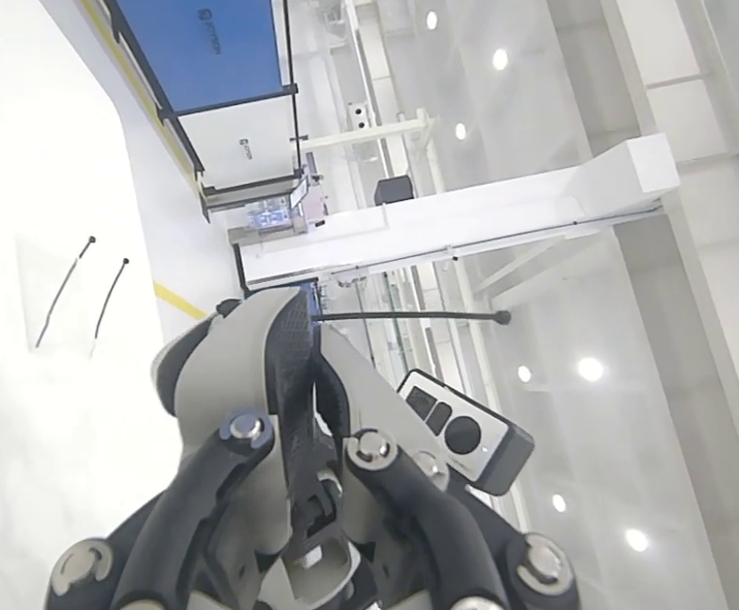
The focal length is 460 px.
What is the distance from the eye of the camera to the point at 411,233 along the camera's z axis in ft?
11.97

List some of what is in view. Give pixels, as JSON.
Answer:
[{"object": "black zip tie", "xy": [411, 316]}]

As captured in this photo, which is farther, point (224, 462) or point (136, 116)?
point (136, 116)

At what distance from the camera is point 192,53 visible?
199.8 cm

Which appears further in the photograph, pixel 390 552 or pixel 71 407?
pixel 71 407

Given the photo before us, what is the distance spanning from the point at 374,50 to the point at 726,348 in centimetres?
411.6

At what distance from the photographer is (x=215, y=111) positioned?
7.790 ft

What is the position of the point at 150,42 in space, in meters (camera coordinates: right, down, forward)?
(-0.966, -1.138, 1.886)

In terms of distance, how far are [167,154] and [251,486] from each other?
2665mm

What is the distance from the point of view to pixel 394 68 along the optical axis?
5.06 meters

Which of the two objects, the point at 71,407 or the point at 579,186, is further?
the point at 579,186

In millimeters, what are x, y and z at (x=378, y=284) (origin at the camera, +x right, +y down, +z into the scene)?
(47, -207, 4889)

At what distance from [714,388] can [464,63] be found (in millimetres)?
3347

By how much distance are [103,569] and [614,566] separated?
16.279 feet

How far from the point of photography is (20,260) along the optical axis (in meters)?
0.30

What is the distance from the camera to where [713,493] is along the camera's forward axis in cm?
339.6

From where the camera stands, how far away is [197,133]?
2.50 meters

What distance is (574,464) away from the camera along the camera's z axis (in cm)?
434.6
